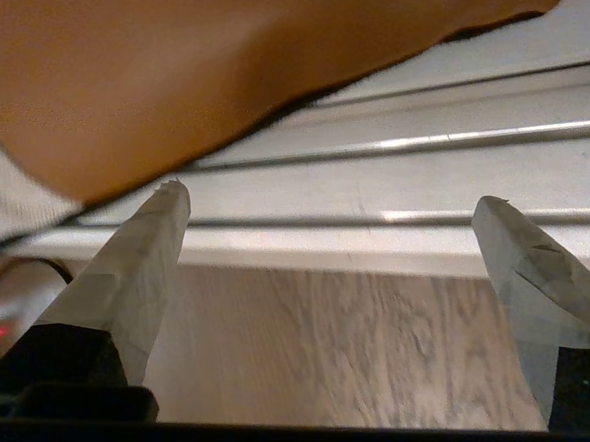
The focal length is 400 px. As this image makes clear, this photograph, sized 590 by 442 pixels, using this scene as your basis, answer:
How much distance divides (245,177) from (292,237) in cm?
5.0

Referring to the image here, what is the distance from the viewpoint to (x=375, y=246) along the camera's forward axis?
0.229 meters

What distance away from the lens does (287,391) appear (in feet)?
1.161

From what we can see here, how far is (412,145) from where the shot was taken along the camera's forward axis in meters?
0.205

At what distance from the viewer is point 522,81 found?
0.579ft

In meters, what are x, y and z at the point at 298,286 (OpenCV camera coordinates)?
(0.003, 0.055, 0.332)

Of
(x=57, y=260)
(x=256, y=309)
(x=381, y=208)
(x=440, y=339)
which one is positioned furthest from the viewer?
(x=57, y=260)

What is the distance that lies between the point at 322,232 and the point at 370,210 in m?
0.034

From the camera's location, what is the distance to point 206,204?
278 mm

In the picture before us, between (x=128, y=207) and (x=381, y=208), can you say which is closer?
(x=381, y=208)

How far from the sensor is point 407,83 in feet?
0.646

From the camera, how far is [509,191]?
187 mm

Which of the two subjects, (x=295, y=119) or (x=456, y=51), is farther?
(x=295, y=119)

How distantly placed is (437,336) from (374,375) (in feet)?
0.206

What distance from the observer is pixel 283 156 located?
0.242 meters

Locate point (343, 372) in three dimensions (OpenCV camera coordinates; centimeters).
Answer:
(4.0, 12.5, 32.5)

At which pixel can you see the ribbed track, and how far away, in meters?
[454,178], 0.199 meters

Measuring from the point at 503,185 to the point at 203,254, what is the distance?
202mm
